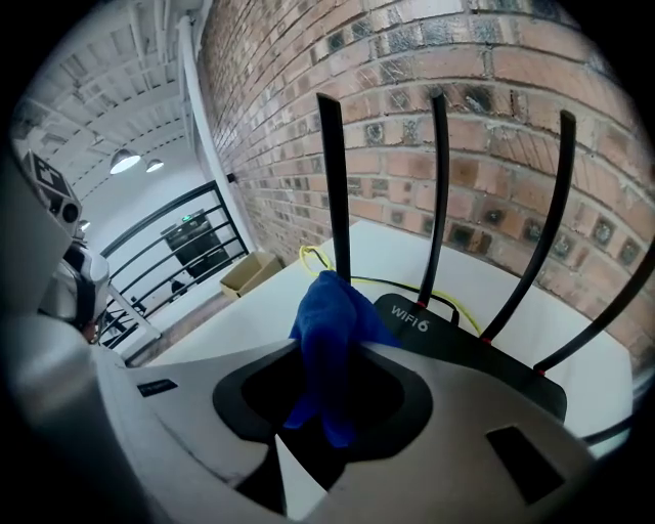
What's the depth to the surface at (311, 306)?

About 10.6cm

Measured from the camera, is the surface at (319, 203) farther than the surface at (435, 167)?

Yes

Judging by depth only, is the surface at (404, 201) nearer to the viewer than the surface at (360, 288)?

No

Please identify which of the surface at (351, 221) and the surface at (442, 348) is nearest the camera.

The surface at (442, 348)

